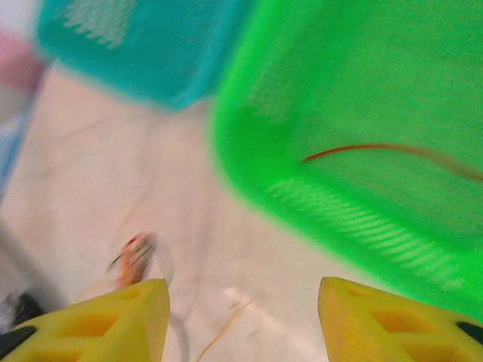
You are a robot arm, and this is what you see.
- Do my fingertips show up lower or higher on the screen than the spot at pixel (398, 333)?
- Higher
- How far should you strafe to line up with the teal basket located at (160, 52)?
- Left 10.5 cm
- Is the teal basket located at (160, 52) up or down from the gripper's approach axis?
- Up
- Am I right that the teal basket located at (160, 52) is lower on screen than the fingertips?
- No
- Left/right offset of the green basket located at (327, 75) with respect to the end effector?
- Right 8.4 cm
